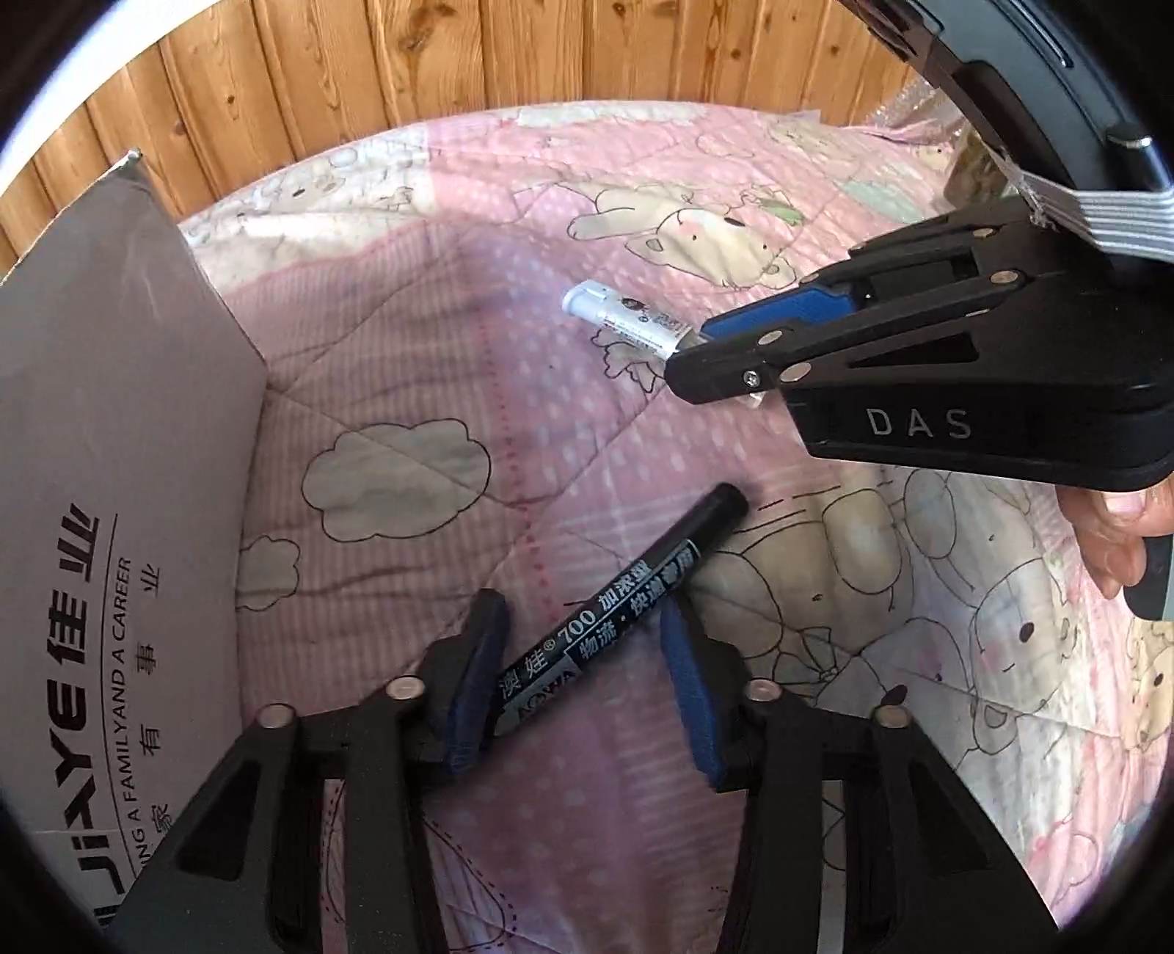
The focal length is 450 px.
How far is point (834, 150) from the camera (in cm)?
30.9
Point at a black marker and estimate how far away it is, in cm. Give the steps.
Position in the image: (670, 561)
Edge pixels: (598, 593), (628, 627)
Apparent size = √((628 - 598)² + (627 - 593)²) = 45 px
Actual size ≈ 1.2 cm
Depth = focal length × actual size / apparent size = 450 × 1.2 / 45 = 12.0 cm
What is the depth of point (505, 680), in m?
0.104
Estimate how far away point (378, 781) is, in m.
0.052
